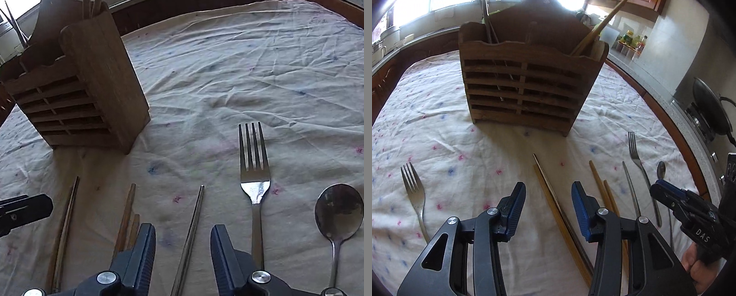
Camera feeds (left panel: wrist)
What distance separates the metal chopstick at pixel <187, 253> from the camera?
approximately 6.1 in
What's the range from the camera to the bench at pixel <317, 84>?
approximately 9.4 in
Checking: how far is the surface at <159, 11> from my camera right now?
approximately 43.8 in
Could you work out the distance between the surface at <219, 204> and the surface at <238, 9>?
approximately 18.0 in
